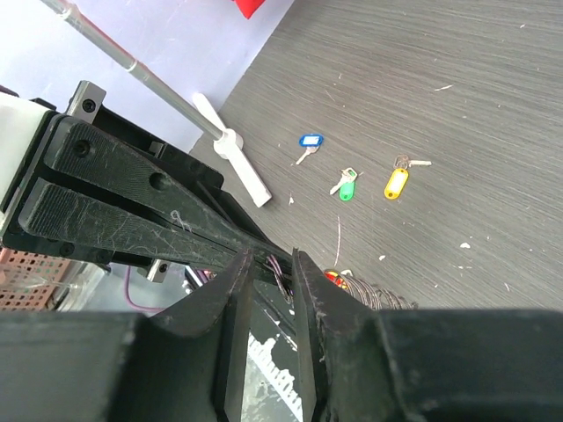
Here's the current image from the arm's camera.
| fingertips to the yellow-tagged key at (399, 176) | 0.405 m |
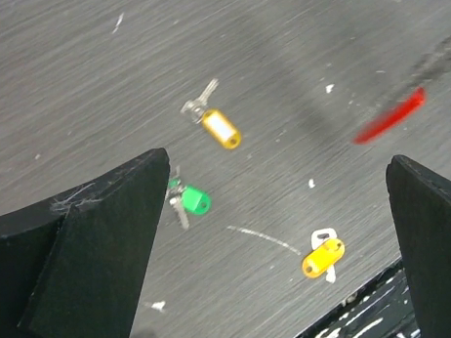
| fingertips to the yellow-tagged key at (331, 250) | 0.271 m |
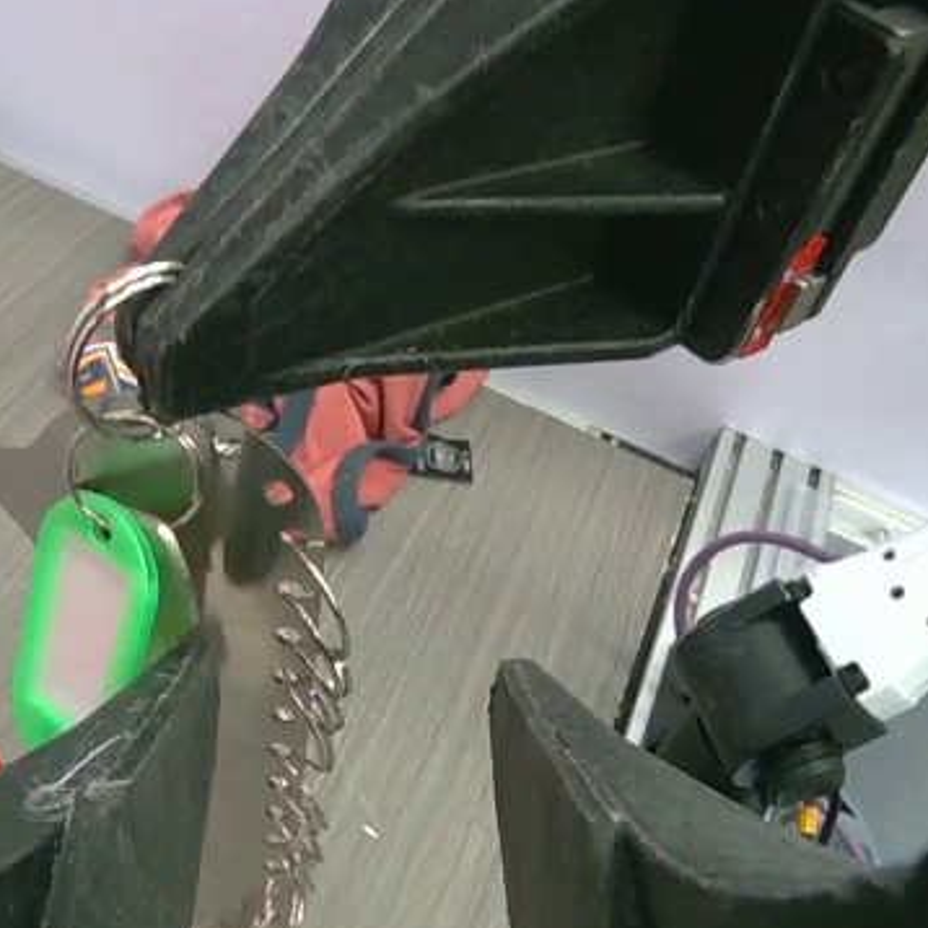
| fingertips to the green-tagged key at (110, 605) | 0.036 m |
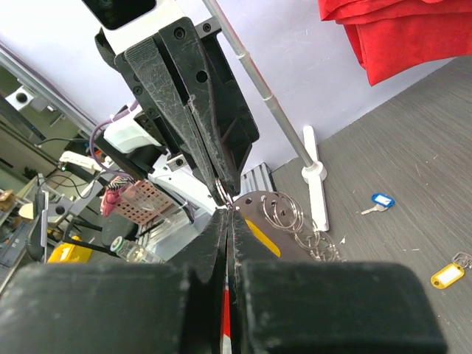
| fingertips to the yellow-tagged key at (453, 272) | 0.449 m |
